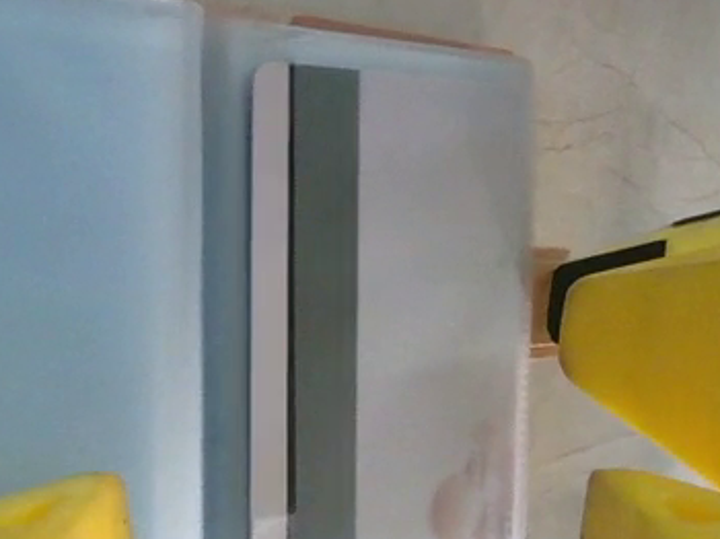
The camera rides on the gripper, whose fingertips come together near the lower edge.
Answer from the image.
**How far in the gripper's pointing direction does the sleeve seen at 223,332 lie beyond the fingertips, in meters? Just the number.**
0.027

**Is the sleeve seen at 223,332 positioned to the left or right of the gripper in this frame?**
left

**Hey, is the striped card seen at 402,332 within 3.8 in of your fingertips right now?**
Yes

